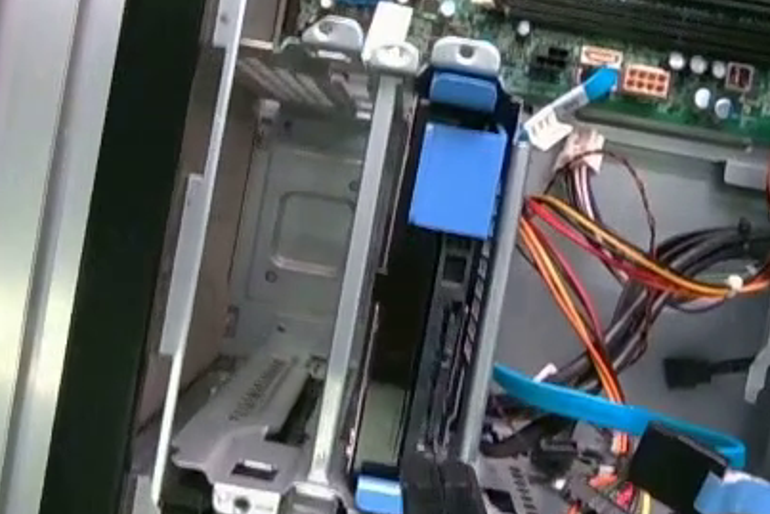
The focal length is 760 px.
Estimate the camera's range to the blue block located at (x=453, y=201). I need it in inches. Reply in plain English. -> The blue block located at (x=453, y=201) lies at roughly 7.6 in from the camera.
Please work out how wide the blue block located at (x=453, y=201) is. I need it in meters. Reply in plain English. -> Width-wise, the blue block located at (x=453, y=201) comes in at 0.022 m.
